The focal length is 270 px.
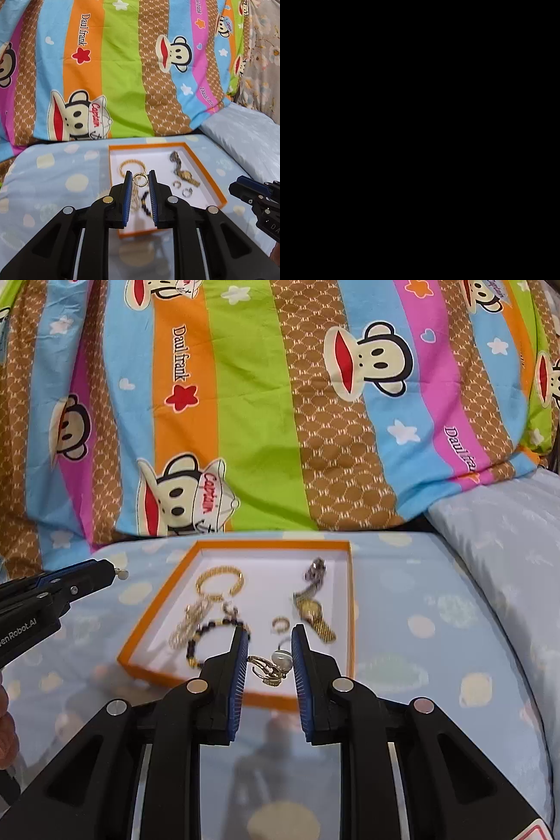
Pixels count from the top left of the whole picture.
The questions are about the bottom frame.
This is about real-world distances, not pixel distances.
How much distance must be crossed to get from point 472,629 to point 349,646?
13.8cm

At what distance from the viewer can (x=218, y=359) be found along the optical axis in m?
0.43

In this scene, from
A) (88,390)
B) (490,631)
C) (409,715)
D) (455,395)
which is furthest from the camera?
(88,390)

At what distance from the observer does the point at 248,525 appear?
460 mm

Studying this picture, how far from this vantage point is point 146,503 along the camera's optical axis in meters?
0.48

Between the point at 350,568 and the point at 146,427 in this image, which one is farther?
the point at 146,427

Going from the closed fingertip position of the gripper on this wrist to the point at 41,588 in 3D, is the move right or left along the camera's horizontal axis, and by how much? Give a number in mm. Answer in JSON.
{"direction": "left", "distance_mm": 121}

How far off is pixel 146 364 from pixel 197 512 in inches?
14.45

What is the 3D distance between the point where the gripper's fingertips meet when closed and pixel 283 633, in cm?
13.2

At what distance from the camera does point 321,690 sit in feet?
0.25

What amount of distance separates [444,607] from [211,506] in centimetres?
40.1

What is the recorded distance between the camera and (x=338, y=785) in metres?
0.13

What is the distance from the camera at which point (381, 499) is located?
1.275 feet

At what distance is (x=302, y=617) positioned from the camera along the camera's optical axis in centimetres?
26.7

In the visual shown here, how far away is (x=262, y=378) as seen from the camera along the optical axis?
438mm

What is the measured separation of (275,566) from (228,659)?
253 millimetres

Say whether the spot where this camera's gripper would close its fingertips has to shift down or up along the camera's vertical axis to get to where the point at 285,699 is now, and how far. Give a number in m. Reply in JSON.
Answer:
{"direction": "down", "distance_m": 0.057}

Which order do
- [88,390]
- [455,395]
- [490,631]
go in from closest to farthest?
[490,631]
[455,395]
[88,390]

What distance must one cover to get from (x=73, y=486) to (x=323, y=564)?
0.64 meters

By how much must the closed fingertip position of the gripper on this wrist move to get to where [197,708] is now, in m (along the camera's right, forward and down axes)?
(-0.020, -0.061, 0.002)

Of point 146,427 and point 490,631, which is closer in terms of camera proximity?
point 490,631

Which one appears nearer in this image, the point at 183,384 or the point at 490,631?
the point at 490,631

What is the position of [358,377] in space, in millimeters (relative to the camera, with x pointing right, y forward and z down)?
(161, 430, -369)

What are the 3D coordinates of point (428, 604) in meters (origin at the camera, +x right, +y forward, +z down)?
(0.163, 0.258, 0.047)

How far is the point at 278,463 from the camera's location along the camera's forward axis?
452mm

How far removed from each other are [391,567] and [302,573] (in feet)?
0.37

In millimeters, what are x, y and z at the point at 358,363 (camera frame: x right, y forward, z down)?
(163, 420, -401)
